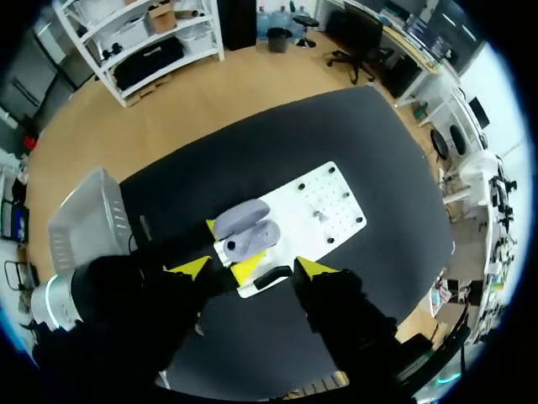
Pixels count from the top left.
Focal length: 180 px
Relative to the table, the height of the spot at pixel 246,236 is 19 cm.
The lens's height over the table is 34 cm.
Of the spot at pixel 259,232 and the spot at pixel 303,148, the spot at pixel 259,232 is higher.
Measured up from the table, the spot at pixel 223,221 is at 20 cm.
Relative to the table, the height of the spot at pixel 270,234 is 19 cm.
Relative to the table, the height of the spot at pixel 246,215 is 20 cm.
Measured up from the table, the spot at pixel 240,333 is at 0 cm.
